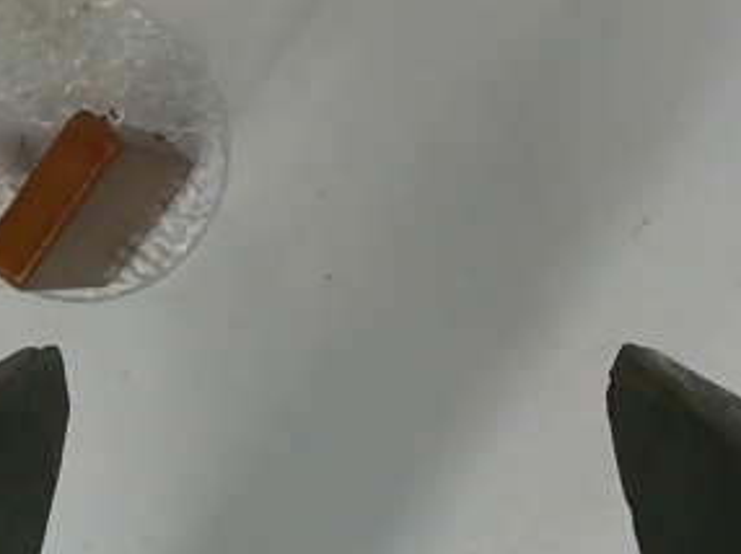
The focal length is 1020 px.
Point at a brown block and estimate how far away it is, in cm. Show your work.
Position in the image: (104, 179)
Edges: (30, 288), (139, 133)
Size in the image = √((139 − 30)² + (288 − 133)²) = 189 px
True size ≈ 6.0 cm
Distance from the camera = focal length × true size ÷ size in the image = 1020 × 6.0 ÷ 189 = 32.4 cm
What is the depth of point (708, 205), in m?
0.36
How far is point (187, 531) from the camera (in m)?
0.39
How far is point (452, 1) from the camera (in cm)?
37.6
